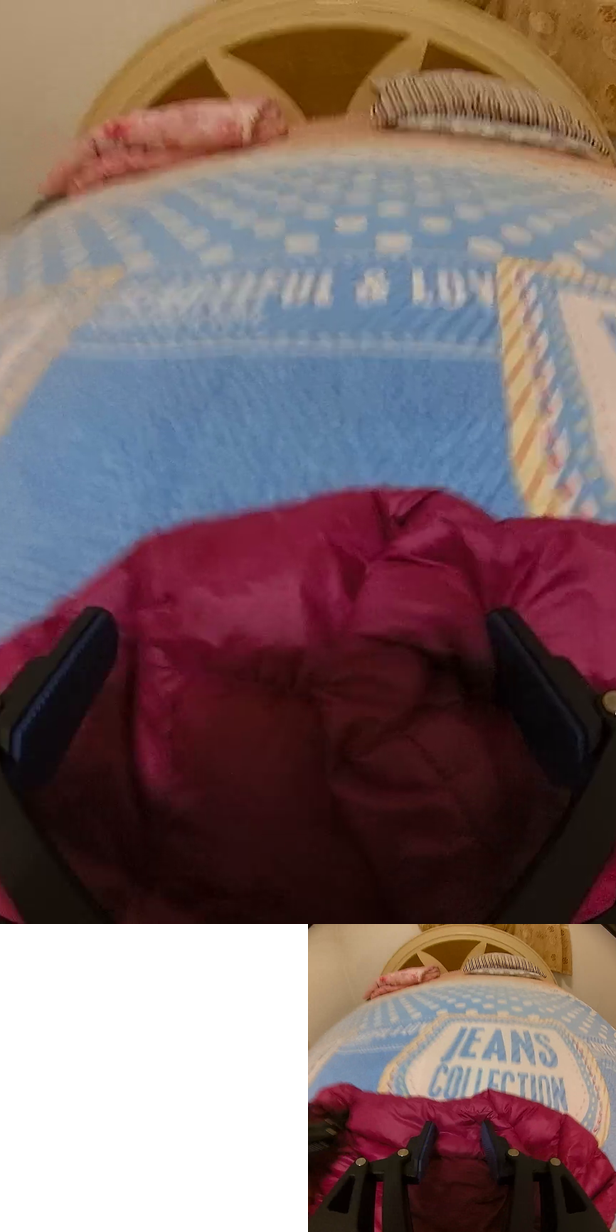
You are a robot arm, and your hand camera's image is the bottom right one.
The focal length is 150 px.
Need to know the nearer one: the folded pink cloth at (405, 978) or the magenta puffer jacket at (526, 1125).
The magenta puffer jacket is nearer.
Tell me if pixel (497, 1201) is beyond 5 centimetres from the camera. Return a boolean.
true
